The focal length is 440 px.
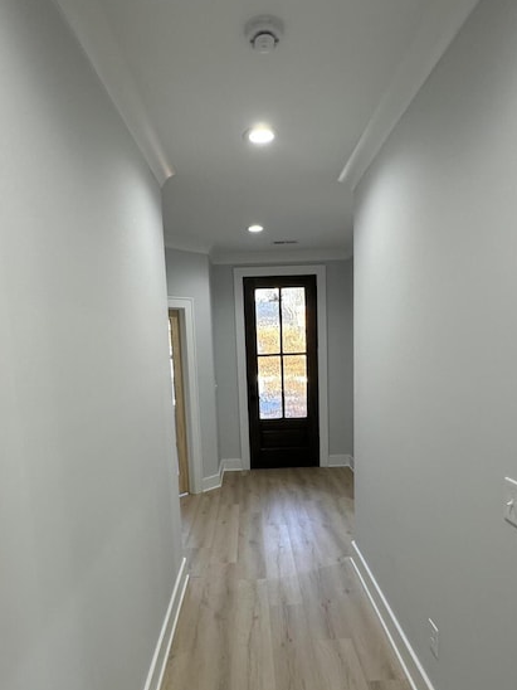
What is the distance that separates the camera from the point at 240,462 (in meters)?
5.26

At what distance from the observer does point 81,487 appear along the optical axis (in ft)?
3.84

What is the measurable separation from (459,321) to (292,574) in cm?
213

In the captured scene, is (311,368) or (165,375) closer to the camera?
(165,375)

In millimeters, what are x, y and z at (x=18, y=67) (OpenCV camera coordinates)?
(-528, -596, 1055)

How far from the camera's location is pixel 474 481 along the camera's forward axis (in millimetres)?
1321

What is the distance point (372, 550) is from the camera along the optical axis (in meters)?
2.50

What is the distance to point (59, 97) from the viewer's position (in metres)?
1.28

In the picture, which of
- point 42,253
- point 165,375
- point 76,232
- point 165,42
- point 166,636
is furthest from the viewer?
point 165,375

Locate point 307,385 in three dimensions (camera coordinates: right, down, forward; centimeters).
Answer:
(59, 53, 529)

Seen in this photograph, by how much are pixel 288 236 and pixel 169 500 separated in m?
2.92

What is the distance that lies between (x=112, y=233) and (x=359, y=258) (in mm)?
1582

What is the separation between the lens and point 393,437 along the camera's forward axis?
83.1 inches

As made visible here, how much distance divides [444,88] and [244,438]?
426 cm

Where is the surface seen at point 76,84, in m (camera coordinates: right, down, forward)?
(-0.53, -0.74, 1.40)

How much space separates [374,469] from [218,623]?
1.22 metres

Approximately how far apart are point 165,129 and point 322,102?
0.73 meters

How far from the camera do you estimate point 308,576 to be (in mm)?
2745

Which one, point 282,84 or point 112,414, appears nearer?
point 112,414

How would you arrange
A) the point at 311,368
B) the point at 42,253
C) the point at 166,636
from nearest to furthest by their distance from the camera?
the point at 42,253, the point at 166,636, the point at 311,368

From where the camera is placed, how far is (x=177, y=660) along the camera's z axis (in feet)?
6.44

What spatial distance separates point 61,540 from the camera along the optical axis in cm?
102

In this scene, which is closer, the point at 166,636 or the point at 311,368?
the point at 166,636
